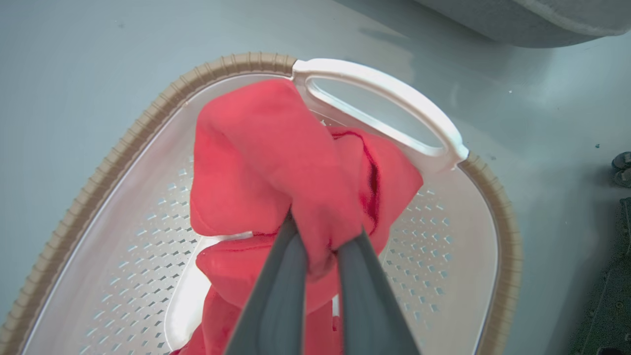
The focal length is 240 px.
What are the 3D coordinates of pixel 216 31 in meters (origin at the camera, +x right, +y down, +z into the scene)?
(-0.126, -0.178, 0.302)

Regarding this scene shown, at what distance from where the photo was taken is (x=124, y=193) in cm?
14.7

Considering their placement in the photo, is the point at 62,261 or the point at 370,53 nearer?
the point at 62,261

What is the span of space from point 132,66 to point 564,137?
20.57 inches

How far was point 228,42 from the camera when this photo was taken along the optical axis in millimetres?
301

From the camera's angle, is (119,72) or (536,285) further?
(119,72)

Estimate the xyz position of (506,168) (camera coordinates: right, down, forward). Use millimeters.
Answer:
(214, -2, 267)

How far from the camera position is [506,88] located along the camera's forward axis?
11.07 inches

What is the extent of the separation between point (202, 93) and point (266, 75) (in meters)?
0.043

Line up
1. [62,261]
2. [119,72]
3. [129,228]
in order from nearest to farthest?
[62,261], [129,228], [119,72]

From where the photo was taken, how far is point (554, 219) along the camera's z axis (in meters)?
0.258

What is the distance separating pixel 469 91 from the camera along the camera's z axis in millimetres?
279

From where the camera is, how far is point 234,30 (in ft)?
1.000

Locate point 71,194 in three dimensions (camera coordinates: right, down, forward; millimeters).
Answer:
(-264, 25, 249)

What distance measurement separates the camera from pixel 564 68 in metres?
0.290

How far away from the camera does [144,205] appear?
16.4cm

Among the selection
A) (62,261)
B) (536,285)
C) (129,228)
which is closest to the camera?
(62,261)

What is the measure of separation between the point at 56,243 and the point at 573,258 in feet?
1.470

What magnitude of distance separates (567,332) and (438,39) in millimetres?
359

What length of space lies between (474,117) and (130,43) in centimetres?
42.2

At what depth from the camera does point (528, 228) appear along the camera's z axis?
0.257 metres

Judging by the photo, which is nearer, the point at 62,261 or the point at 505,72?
the point at 62,261

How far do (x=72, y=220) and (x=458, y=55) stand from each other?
1.258 ft
